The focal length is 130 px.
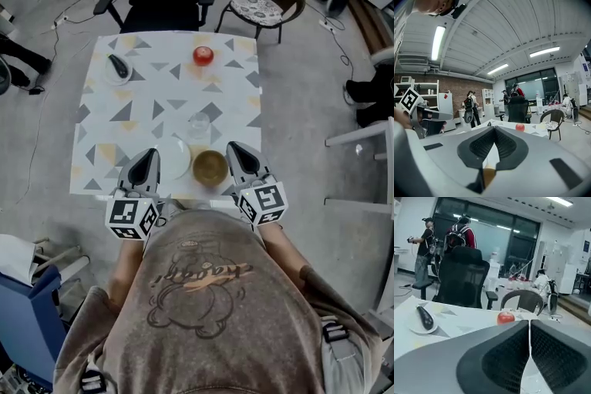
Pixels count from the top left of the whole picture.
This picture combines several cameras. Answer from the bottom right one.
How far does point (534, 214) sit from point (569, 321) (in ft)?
11.07

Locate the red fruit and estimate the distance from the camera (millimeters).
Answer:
(506, 317), 560 millimeters

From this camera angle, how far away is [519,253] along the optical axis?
4018mm

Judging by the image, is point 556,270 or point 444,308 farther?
point 556,270

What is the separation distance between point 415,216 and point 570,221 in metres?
5.17

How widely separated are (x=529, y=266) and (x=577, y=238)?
2.25 m

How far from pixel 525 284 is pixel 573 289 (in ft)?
5.94

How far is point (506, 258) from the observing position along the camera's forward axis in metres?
4.07

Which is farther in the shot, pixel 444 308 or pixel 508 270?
pixel 508 270

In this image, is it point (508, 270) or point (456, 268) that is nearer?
point (456, 268)

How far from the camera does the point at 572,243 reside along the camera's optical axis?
3.80m

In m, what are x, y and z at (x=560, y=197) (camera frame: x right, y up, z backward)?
(1.265, 1.903, -1.752)

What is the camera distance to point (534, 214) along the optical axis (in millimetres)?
3367

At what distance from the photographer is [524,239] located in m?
3.88

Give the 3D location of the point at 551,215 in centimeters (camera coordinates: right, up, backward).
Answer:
(192.1, 264.4, -337.3)

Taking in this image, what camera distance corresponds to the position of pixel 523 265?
412.0cm

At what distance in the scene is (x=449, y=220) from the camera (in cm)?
354.8

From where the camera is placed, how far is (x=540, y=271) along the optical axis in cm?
308.6
